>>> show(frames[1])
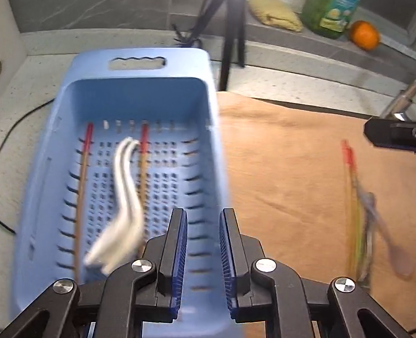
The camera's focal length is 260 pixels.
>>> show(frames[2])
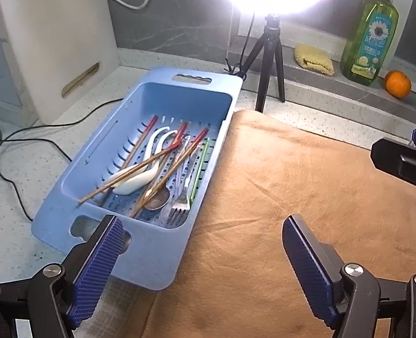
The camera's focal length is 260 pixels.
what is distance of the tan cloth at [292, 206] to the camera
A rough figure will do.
33 centimeters

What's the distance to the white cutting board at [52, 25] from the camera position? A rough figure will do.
36 centimeters

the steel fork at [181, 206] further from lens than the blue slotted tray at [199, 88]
no

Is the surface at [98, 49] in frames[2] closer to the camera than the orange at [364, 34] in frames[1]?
no

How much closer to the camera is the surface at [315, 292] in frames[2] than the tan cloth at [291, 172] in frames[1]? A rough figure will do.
21 centimeters

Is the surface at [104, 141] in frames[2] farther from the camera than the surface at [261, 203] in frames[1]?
yes

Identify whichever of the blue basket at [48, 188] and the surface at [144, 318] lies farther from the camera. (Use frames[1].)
the blue basket at [48, 188]

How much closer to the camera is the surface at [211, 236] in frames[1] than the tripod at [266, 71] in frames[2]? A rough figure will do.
21 centimeters

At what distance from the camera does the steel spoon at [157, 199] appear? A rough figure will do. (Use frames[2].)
35 centimeters

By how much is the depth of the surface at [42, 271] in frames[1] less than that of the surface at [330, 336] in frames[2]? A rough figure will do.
4 centimeters

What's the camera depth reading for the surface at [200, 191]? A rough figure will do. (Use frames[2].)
28 centimeters

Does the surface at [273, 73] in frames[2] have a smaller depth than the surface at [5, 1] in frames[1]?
no

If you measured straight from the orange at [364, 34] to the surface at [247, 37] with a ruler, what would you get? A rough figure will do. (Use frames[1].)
27 centimeters

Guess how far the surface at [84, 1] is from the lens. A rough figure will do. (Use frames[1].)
32 centimeters

